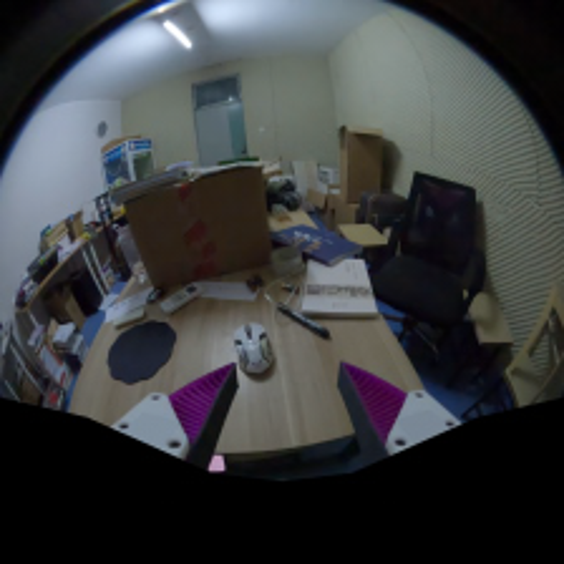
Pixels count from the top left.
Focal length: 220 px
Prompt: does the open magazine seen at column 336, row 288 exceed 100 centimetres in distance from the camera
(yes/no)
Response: No

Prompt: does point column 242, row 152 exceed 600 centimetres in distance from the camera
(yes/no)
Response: No

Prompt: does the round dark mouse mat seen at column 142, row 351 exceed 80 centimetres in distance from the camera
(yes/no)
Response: No

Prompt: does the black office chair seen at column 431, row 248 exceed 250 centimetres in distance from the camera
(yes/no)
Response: No

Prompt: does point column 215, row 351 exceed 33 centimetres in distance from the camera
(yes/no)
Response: Yes

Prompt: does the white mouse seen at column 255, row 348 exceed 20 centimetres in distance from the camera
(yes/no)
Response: Yes

